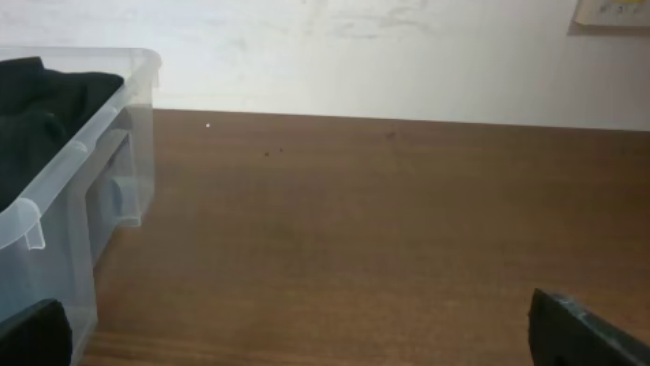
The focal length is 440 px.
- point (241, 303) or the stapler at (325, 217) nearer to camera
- No stapler visible
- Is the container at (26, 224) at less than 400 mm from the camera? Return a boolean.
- True
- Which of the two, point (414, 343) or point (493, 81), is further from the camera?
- Point (493, 81)
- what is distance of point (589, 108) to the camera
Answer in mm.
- 641 mm
